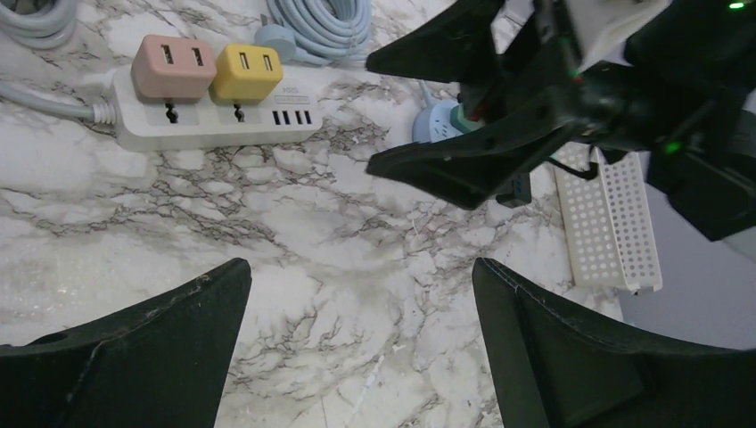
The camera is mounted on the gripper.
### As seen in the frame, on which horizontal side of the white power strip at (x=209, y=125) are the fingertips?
Right.

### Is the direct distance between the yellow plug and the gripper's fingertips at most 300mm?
Yes.

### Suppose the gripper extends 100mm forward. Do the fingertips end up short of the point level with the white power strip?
Yes.

